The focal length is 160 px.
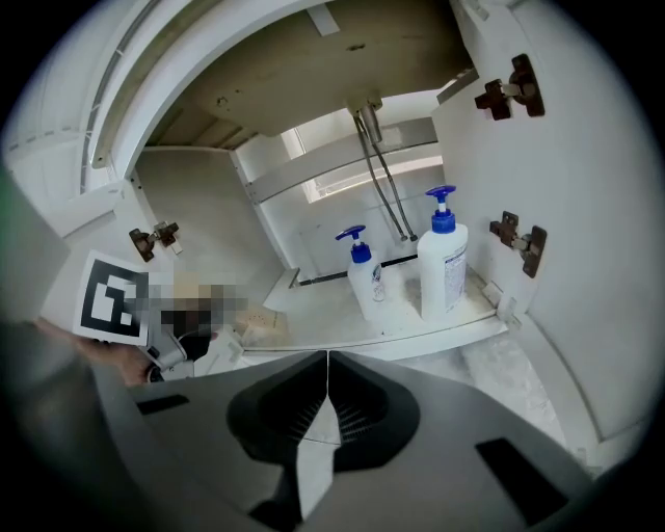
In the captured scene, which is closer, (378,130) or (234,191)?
(378,130)

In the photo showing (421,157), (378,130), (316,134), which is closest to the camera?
(378,130)

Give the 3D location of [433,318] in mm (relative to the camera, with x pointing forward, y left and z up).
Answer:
(221, -166, -74)

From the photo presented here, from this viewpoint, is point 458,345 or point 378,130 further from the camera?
point 378,130

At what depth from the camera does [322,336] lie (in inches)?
11.51

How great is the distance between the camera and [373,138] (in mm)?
285

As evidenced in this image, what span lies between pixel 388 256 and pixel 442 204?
49.4 cm

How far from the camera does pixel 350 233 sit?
223 millimetres

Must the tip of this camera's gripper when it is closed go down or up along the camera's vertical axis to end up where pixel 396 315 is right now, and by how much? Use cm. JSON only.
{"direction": "down", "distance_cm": 2.6}

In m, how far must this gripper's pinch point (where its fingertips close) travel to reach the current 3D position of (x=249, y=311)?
0.16

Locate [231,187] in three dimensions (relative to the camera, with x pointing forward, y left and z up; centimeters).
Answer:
(42.8, 32.5, 27.8)

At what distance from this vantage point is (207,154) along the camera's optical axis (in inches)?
13.18

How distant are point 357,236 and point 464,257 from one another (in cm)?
15.2

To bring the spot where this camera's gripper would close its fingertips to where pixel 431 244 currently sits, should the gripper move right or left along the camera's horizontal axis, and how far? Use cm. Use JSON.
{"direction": "right", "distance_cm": 13.0}

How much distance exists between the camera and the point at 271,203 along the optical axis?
22.49 inches

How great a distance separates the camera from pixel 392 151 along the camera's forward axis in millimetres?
402

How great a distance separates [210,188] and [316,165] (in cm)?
33.0

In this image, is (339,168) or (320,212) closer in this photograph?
(339,168)

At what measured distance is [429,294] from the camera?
0.20 m

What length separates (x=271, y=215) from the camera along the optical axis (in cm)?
59.6

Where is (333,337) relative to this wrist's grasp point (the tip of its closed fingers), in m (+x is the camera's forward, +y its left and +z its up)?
(0.175, -0.012, -0.068)

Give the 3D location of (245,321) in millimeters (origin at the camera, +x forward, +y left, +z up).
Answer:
(211, 125, -73)

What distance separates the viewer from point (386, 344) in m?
0.24

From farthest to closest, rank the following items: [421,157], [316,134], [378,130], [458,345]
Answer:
[316,134], [421,157], [378,130], [458,345]

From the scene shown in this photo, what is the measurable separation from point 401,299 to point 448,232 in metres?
0.17

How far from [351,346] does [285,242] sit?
530mm

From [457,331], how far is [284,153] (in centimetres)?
68.2
